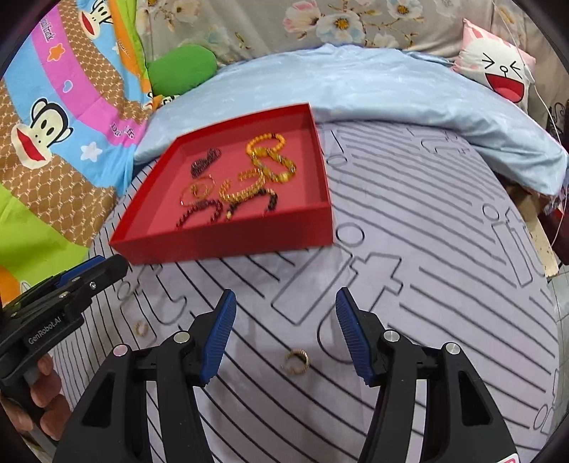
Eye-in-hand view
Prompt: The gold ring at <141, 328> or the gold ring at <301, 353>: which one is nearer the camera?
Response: the gold ring at <301, 353>

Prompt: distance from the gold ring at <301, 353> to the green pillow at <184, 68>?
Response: 110.0cm

